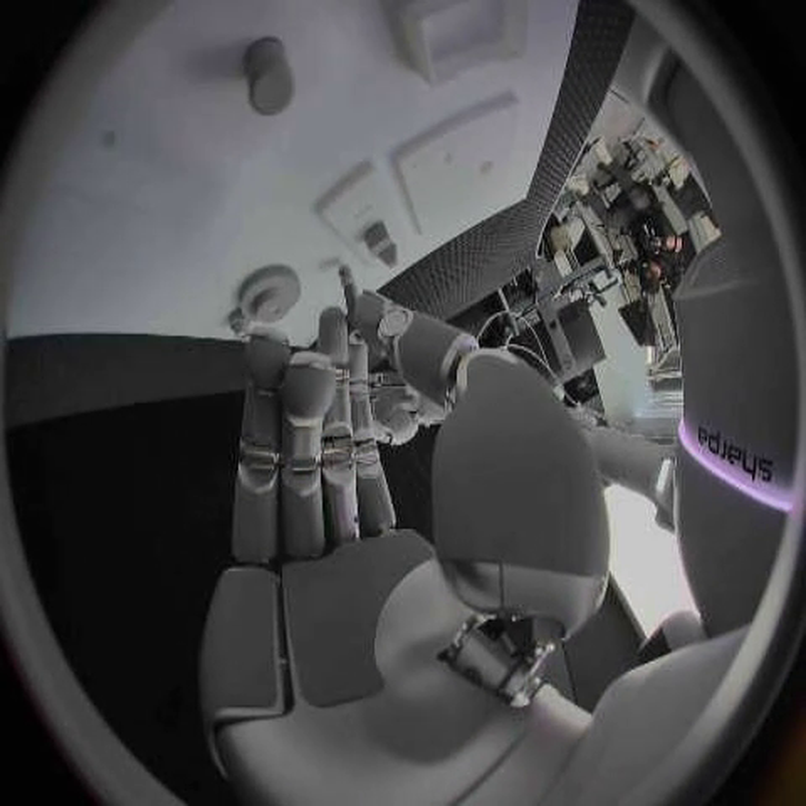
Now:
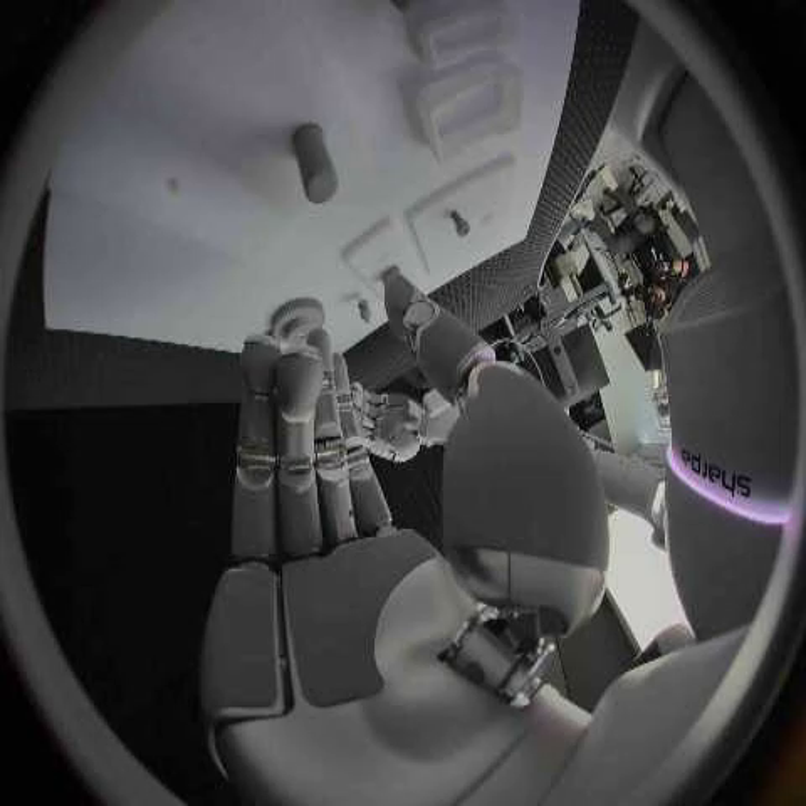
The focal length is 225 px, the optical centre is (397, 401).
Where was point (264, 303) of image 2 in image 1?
[228, 275]
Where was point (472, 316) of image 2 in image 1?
[466, 288]
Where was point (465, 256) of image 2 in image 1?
[462, 210]
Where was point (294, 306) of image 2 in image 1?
[263, 276]
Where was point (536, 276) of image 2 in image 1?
[534, 243]
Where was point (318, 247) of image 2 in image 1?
[286, 200]
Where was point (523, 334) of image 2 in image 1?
[517, 309]
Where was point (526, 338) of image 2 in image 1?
[520, 313]
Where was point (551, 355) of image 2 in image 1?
[547, 329]
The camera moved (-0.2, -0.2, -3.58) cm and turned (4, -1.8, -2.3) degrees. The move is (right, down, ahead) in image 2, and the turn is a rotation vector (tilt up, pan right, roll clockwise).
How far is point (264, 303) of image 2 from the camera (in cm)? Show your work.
Match in image 1: (228, 275)
Lens distortion: too large to triangulate
Depth ≈ 18.6 cm
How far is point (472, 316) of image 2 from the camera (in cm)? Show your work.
Match in image 1: (466, 288)
Lens distortion: too large to triangulate
Depth ≈ 52.8 cm
